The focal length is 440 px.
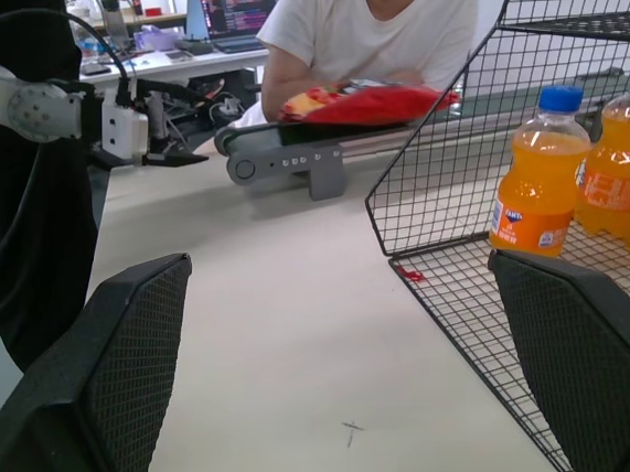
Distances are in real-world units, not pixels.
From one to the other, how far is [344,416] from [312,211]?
0.29 m

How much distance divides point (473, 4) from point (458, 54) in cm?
10.8

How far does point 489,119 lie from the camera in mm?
581

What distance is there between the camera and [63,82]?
1.402 feet

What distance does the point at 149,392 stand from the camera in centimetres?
7.4

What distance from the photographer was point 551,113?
1.092ft

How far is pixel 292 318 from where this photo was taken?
366 millimetres

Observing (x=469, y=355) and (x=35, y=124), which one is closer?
(x=469, y=355)

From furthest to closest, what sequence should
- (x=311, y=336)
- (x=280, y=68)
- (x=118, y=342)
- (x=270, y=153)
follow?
(x=280, y=68)
(x=270, y=153)
(x=311, y=336)
(x=118, y=342)

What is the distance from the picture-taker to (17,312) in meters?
0.81

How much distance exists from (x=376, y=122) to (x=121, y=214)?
13.37 inches

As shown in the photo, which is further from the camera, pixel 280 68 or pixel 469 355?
pixel 280 68

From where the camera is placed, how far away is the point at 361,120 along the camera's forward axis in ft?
1.73

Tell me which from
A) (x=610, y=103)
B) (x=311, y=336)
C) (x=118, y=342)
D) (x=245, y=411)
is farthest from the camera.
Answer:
(x=610, y=103)

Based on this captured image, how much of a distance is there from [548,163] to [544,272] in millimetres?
302

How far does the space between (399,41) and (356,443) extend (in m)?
0.87

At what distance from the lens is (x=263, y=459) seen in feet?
0.85

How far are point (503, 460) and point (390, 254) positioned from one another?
0.21 metres

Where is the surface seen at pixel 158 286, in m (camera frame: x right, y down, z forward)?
(-0.029, 0.009, 0.080)

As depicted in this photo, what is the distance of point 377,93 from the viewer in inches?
20.29

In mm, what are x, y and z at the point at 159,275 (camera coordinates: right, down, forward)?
(-30, 7, 82)

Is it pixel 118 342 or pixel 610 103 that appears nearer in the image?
pixel 118 342

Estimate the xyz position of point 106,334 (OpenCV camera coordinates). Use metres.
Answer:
(-0.031, 0.015, 0.063)
